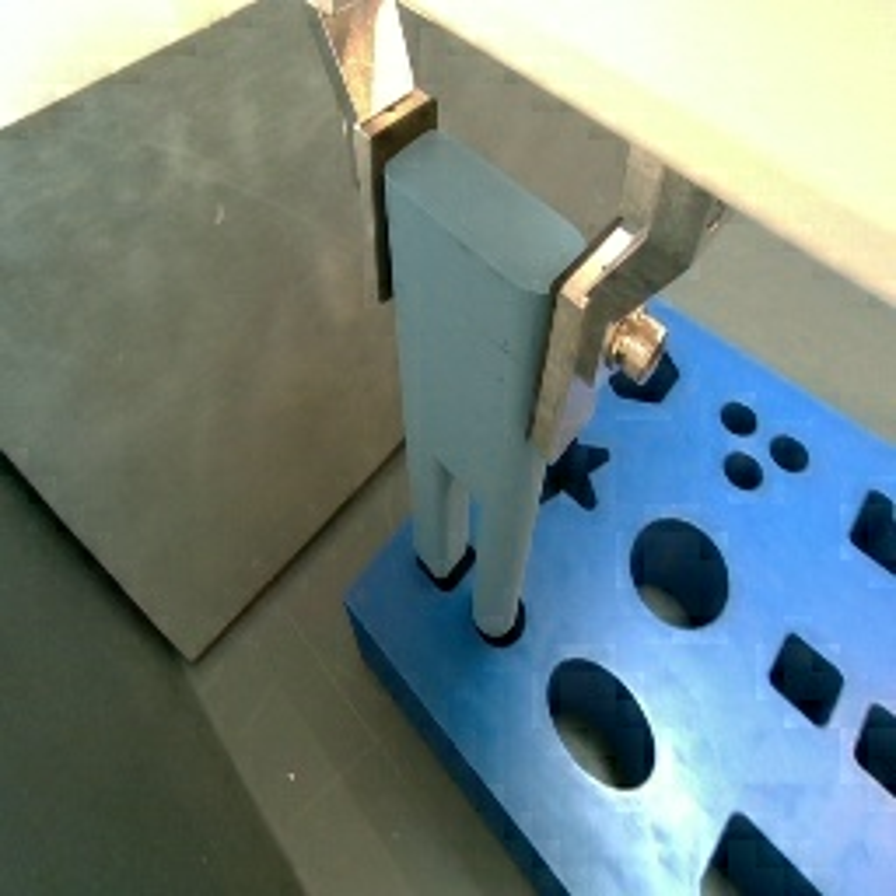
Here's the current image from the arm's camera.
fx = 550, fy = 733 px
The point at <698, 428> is five centimetres above the tabletop.
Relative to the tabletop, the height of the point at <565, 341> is nineteen centimetres.
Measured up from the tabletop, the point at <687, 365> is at five centimetres.
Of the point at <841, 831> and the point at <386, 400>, the point at <386, 400> is lower.
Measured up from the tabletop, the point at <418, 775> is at zero centimetres.
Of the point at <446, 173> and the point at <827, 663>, the point at <827, 663> is lower.
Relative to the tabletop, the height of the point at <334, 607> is zero centimetres.
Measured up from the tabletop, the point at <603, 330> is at nineteen centimetres.
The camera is twenty-seven centimetres above the tabletop.
